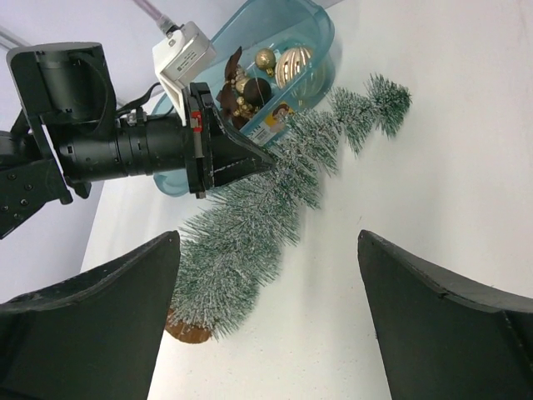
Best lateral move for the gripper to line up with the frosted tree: left.
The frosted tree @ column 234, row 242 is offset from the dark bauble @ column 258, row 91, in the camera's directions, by 2.5 cm left, 23.1 cm down and 13.6 cm back.
